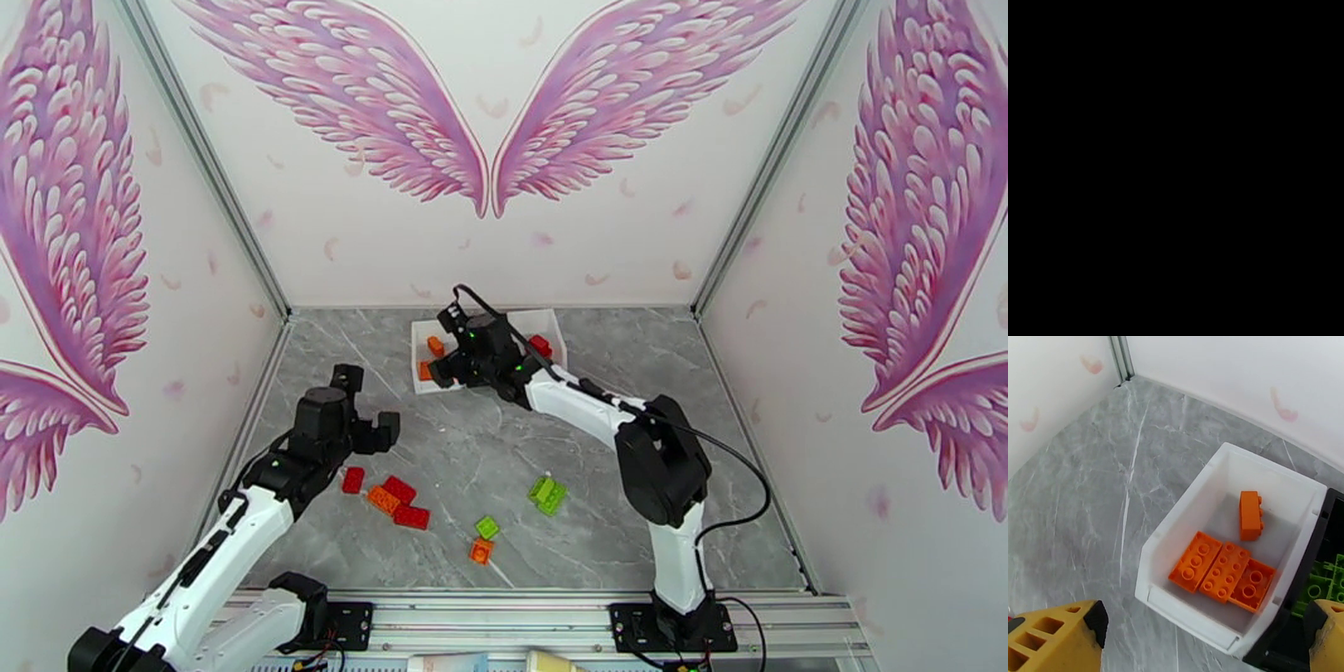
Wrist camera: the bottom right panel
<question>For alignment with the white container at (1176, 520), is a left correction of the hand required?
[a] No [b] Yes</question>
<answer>b</answer>
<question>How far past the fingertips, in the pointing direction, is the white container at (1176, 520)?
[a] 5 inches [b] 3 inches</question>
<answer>a</answer>
